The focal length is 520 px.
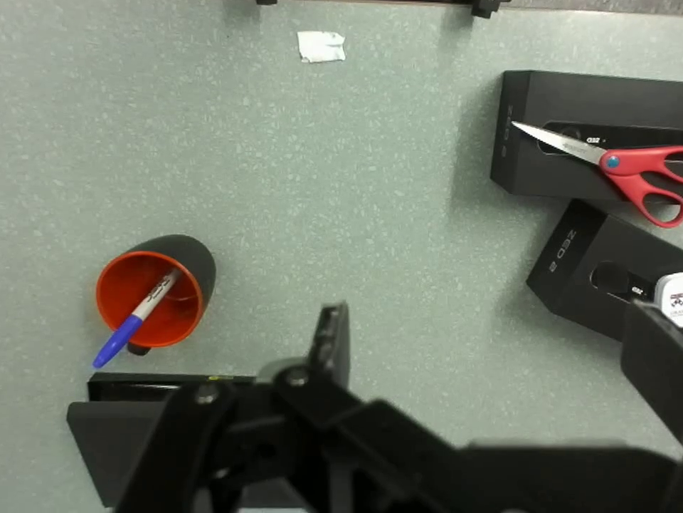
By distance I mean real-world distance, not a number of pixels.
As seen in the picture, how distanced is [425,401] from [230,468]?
19.77 inches

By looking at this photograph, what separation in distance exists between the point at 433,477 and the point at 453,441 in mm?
563

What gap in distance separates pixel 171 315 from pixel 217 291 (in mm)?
53

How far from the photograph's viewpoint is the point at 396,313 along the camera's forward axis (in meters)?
0.551

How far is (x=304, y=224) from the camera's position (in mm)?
525

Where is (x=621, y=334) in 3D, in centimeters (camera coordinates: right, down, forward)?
(26.0, 7.2, 46.6)

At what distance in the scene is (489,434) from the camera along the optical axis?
23.43 inches

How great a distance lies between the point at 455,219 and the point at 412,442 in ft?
1.467

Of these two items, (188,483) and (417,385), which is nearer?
(188,483)

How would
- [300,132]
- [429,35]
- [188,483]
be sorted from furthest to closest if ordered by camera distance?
[300,132]
[429,35]
[188,483]

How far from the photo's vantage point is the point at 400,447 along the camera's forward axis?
0.086 meters

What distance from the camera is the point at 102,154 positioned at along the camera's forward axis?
51.2 centimetres

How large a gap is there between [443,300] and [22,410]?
47.9cm

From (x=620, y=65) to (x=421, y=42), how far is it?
0.610 feet

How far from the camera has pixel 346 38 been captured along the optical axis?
468 millimetres

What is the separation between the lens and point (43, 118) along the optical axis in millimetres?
503

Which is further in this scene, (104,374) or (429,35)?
(104,374)

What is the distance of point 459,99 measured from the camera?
48.0cm

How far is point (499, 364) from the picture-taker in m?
0.566

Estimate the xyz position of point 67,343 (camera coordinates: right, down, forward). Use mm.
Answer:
(-288, 92, 577)

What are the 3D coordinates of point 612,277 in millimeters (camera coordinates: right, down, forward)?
(244, 19, 451)

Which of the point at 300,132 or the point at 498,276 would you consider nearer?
the point at 300,132

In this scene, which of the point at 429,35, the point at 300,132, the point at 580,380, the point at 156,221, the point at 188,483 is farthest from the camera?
the point at 580,380
